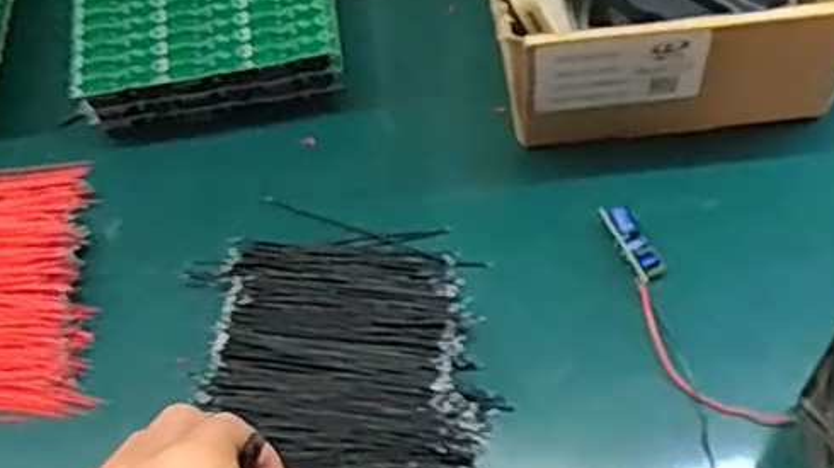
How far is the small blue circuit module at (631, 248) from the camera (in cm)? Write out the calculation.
Edges: (606, 207), (653, 280)
Physical span ~ 3.9 cm
Span in pixels = sqrt((653 - 606)**2 + (280 - 207)**2) = 87 px
Focal length ~ 1030 px
Depth = focal length * physical span / span in pixels = 1030 * 3.9 / 87 = 46.2 cm
